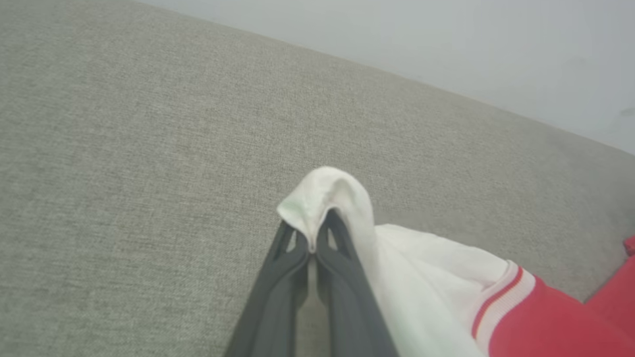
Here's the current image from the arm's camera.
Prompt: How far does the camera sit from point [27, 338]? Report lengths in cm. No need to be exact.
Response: Roughly 11 cm from the viewpoint.

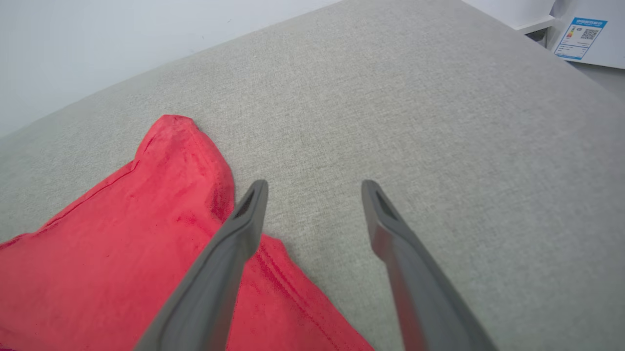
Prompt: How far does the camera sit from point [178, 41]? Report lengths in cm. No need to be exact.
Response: Roughly 53 cm from the viewpoint.

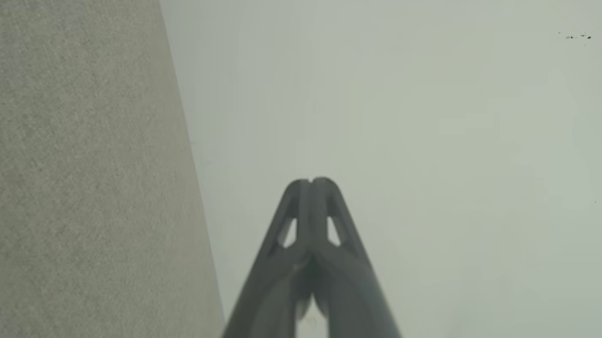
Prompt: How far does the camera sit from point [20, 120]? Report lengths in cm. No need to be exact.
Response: Roughly 25 cm from the viewpoint.

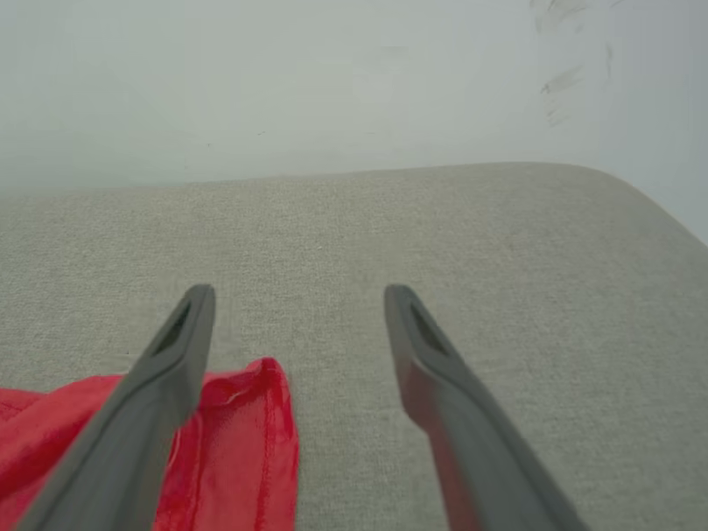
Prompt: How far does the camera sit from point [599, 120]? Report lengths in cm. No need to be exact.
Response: Roughly 59 cm from the viewpoint.

